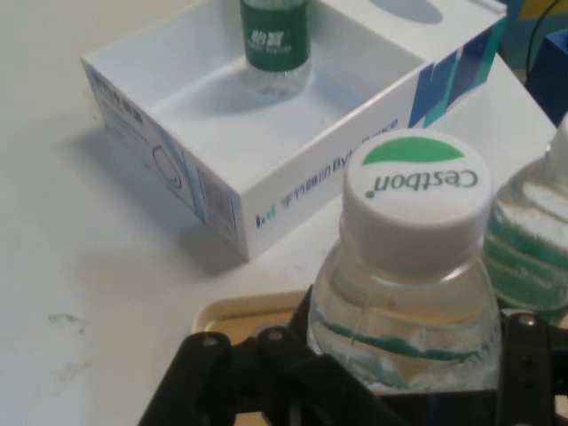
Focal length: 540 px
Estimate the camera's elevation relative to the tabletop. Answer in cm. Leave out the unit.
33.7
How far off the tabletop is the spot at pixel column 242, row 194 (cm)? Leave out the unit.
7.8
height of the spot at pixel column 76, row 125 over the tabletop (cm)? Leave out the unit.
0.0
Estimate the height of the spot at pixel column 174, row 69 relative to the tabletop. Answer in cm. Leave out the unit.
2.6
